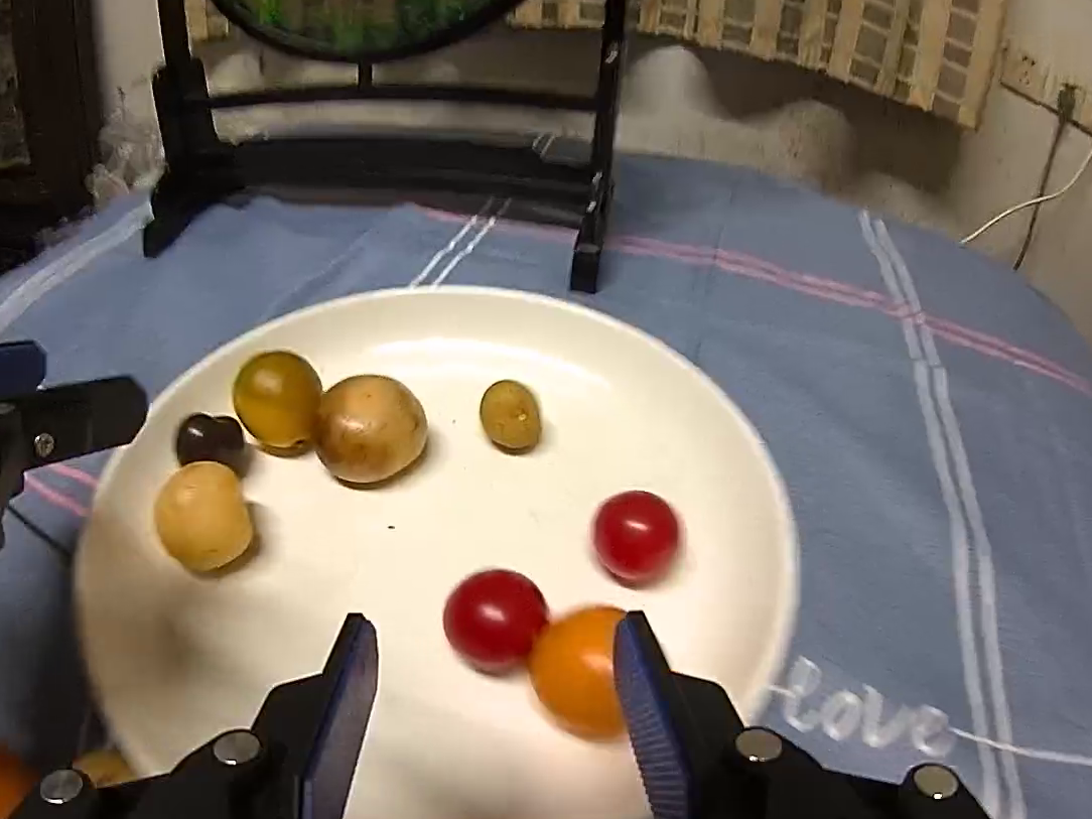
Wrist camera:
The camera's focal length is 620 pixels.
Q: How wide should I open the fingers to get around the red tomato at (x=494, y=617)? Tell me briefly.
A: About 28 millimeters across.
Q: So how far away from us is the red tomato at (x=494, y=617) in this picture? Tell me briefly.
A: Around 177 millimeters.
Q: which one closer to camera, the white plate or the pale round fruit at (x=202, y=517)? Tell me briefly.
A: the white plate
